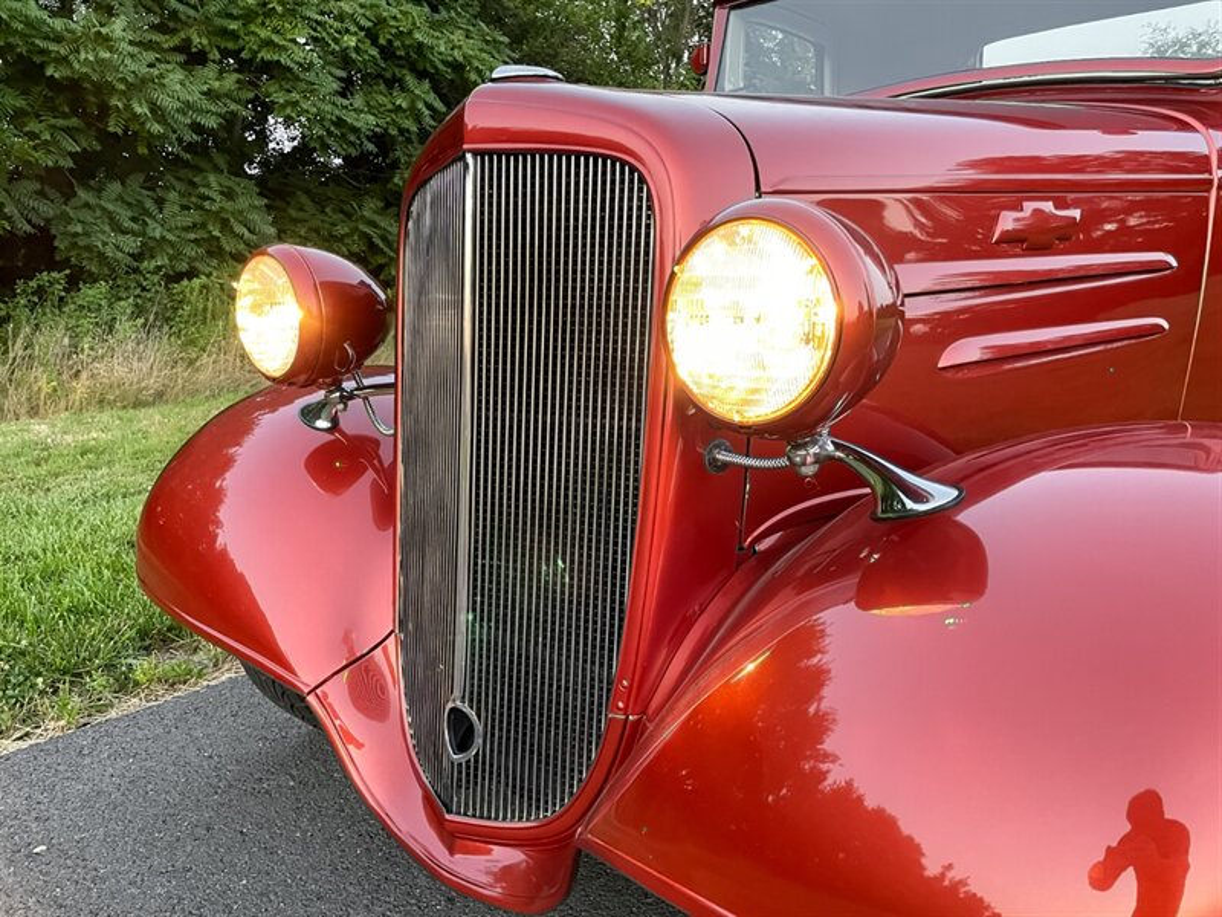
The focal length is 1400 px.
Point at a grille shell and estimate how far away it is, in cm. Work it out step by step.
Position in the image: (518, 465)
Edges: (500, 818), (536, 153)
Apparent size = √((536 - 500)² + (818 - 153)²) = 666 px
True size ≈ 71.9 cm
Depth = focal length · true size / apparent size = 1400 · 71.9 / 666 = 151.1 cm
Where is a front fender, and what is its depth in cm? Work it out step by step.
Position in the image: (277, 538)
Edges: (243, 401), (313, 685)
Apparent size = √((313 - 243)² + (685 - 401)²) = 292 px
True size ≈ 38.1 cm
Depth = focal length · true size / apparent size = 1400 · 38.1 / 292 = 182.7 cm
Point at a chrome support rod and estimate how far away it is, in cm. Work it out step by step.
Position in the image: (863, 462)
Edges: (711, 443), (961, 499)
Apparent size = √((961 - 711)² + (499 - 443)²) = 256 px
True size ≈ 24.8 cm
Depth = focal length · true size / apparent size = 1400 · 24.8 / 256 = 135.6 cm
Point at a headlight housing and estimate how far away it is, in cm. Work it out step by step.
Position in the image: (779, 318)
Edges: (703, 407), (856, 230)
Apparent size = √((856 - 703)² + (407 - 230)²) = 234 px
True size ≈ 21.4 cm
Depth = focal length · true size / apparent size = 1400 · 21.4 / 234 = 128.0 cm
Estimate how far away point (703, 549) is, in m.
1.458
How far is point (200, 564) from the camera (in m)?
1.811
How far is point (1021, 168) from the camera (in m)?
1.624
